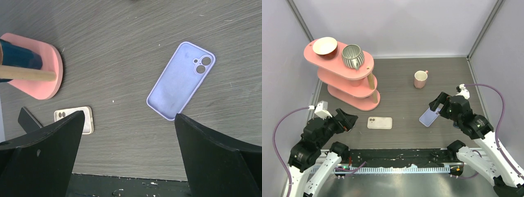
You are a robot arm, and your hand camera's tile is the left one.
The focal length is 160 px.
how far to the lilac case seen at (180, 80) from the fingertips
20.9cm
